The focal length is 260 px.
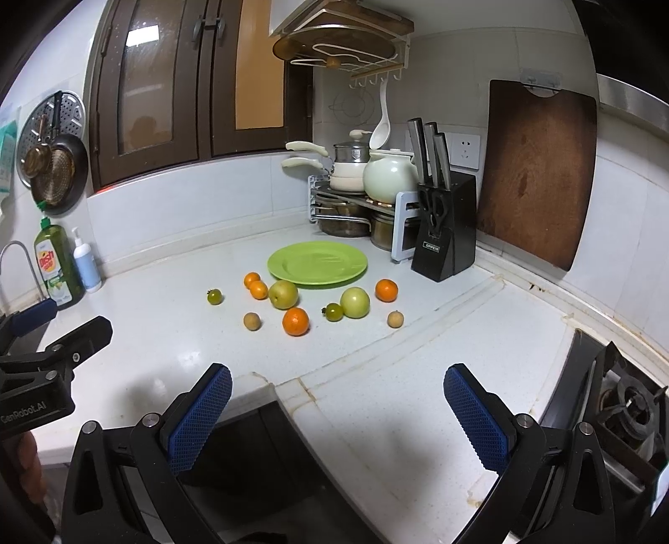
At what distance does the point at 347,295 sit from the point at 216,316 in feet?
0.751

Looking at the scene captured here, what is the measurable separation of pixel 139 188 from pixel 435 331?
794 millimetres

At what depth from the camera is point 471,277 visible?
54.6cm

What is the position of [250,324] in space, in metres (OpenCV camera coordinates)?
(-0.136, 0.057, 0.377)

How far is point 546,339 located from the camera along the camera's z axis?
0.351 metres

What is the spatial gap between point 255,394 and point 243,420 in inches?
1.71

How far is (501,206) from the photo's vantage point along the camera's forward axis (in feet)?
1.581

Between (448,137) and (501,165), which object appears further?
(448,137)

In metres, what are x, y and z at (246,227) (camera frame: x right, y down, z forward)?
(-0.286, -0.184, 0.746)

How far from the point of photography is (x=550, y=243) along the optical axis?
40.5 centimetres

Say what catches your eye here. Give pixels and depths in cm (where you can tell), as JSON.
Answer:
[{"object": "black knife block", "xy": [445, 234], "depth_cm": 48.3}, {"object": "wooden cutting board", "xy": [540, 172], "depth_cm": 37.4}, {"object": "gas stove", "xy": [619, 402]}]

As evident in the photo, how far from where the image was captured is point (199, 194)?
631 mm

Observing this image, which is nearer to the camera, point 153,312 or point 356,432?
point 356,432

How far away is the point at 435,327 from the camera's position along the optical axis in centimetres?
39.5

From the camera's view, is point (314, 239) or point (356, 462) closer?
point (356, 462)

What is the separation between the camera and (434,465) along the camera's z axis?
0.659 ft

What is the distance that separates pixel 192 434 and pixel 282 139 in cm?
88.8

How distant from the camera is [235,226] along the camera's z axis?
0.724 m
